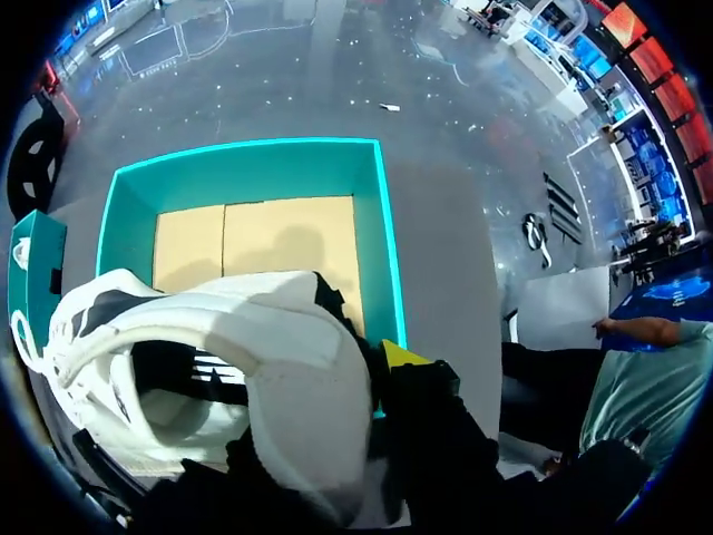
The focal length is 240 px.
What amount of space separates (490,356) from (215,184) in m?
0.556

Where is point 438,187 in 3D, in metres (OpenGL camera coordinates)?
(0.150, 0.135, -0.433)

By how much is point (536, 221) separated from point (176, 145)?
2.142 meters

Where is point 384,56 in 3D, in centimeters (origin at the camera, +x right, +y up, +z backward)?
(13.7, 118.9, -102.4)

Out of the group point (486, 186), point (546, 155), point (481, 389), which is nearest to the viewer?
point (481, 389)

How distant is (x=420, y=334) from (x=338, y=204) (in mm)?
251

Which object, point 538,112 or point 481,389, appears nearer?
point 481,389

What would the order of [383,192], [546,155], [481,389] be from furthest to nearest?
[546,155] → [481,389] → [383,192]

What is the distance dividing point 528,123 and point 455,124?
4.392ft

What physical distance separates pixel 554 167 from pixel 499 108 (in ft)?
2.952

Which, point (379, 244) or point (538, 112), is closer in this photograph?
point (379, 244)

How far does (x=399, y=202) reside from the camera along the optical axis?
1.334 ft

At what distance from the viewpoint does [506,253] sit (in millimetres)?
1377

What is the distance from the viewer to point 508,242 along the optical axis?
1403mm

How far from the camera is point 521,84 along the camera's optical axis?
74.53 inches

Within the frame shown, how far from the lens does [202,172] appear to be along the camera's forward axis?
0.241 m

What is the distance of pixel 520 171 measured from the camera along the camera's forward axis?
1.594 meters

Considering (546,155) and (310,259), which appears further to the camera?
(546,155)

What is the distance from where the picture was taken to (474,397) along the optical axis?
360mm

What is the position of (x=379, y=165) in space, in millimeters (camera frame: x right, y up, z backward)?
(20, 102, -250)

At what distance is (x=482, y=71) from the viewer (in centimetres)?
165.0

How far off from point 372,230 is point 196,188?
0.849 feet

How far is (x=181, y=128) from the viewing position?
0.342 m
